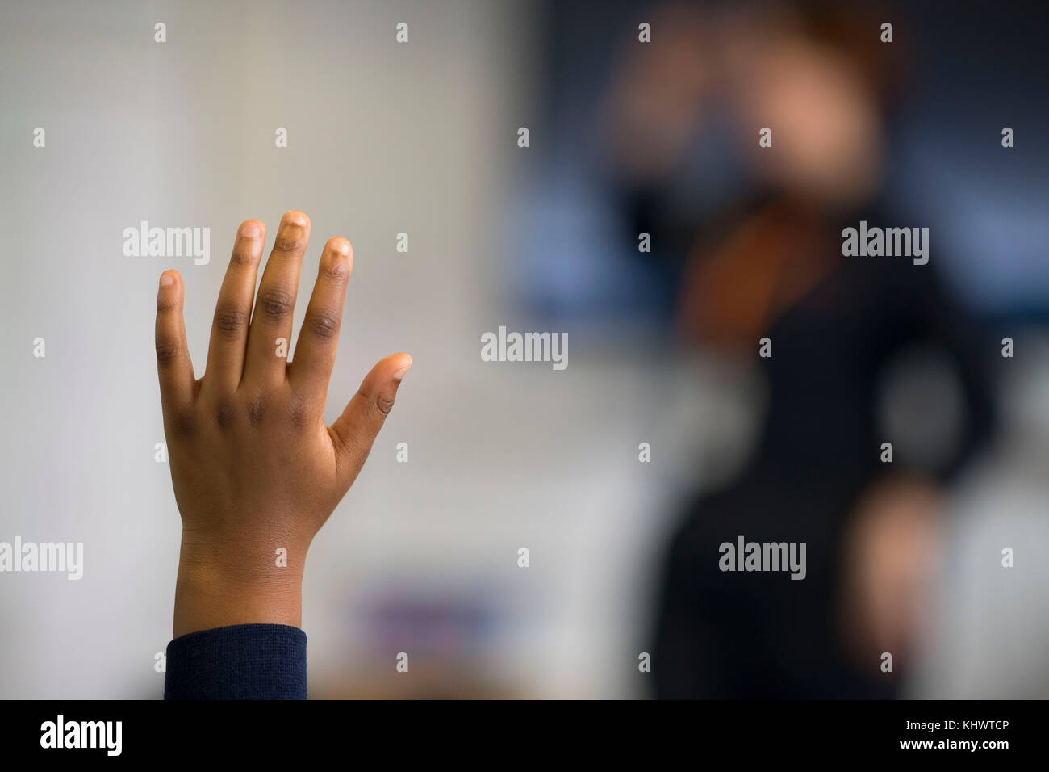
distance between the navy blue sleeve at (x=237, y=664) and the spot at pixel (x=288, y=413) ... 108 mm
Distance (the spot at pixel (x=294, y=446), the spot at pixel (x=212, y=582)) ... 71 mm
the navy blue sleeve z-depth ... 378 mm
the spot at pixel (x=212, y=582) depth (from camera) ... 395 mm
